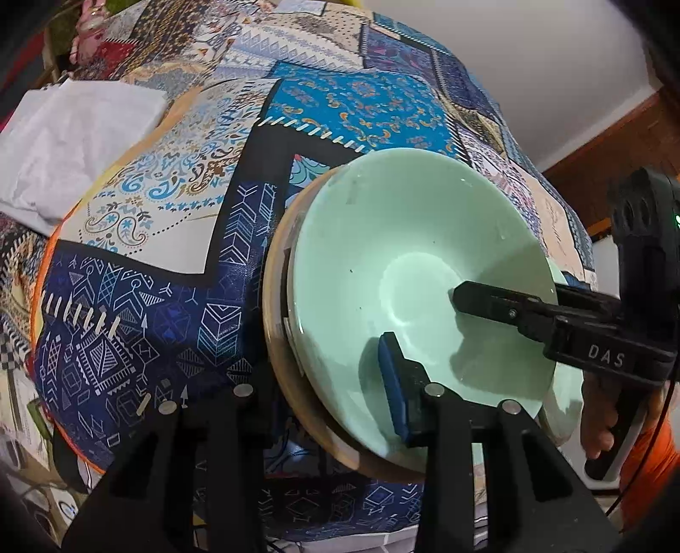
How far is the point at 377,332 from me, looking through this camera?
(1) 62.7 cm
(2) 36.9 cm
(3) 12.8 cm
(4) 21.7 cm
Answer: (3)
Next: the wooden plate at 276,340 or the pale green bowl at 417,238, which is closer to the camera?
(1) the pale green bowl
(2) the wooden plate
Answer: (2)
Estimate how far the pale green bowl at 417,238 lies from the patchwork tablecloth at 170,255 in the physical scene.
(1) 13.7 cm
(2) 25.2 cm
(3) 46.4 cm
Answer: (1)
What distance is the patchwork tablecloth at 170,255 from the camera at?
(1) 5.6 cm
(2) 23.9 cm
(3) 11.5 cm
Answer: (3)
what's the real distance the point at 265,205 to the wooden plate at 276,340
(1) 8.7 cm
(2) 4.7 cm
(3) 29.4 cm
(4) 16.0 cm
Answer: (1)
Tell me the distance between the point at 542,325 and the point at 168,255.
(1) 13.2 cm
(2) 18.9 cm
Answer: (2)
